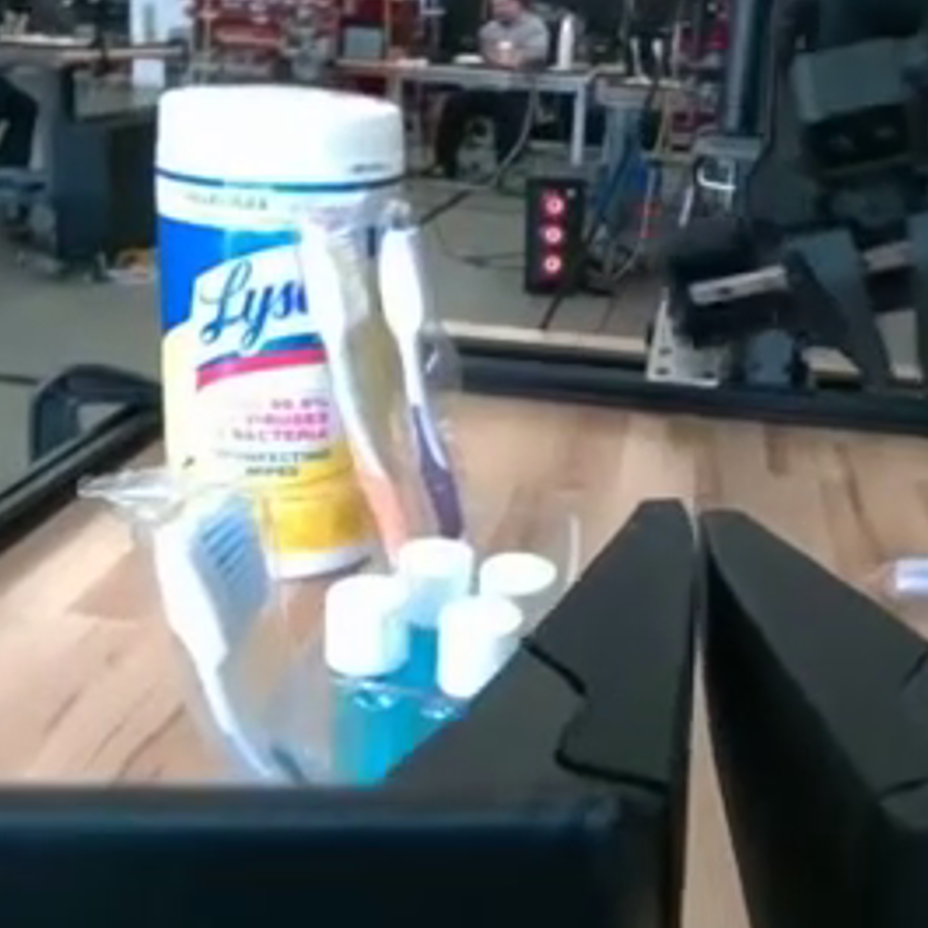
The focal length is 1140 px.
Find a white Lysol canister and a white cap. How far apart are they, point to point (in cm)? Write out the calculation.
White Lysol canister: pixel (274, 152), depth ≈ 47.3 cm
White cap: pixel (365, 625), depth ≈ 32.3 cm
Gap in the image plane ≈ 17.5 cm
Depth gap = 47.3 − 32.3 = 15.0 cm
Straight-line distance = √(gap in the image plane² + depth gap²) = √(17.5² + 15.0²) = 23.0 cm
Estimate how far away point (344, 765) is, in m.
0.33
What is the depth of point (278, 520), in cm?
51.7
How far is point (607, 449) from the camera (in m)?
0.72
